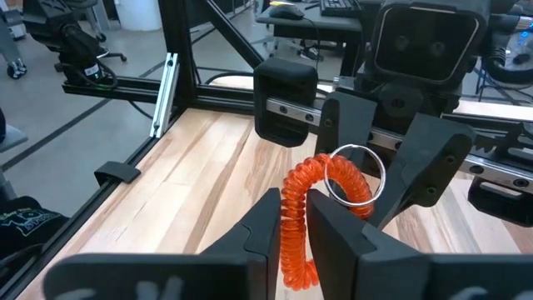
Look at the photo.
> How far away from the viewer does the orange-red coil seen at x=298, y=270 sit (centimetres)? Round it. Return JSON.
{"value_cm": 11}
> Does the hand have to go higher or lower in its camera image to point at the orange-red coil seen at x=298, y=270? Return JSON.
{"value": "down"}
